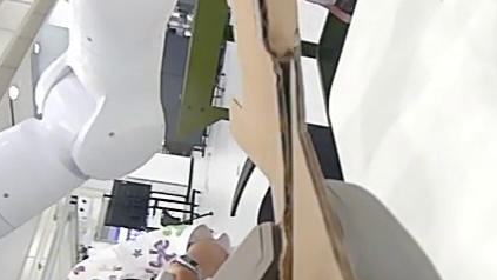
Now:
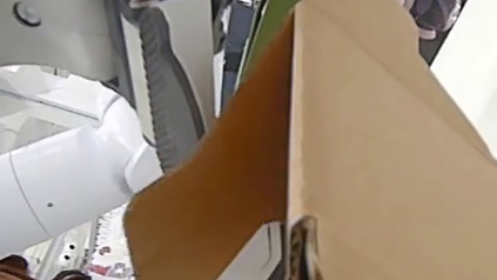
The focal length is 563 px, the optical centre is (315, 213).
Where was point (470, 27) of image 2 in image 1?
out of view
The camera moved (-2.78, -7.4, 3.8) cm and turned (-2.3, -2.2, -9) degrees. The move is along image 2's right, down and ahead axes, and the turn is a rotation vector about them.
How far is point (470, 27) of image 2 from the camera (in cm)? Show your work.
Same point in image 1: out of view, so can't triangulate
Estimated depth ≈ 55.5 cm
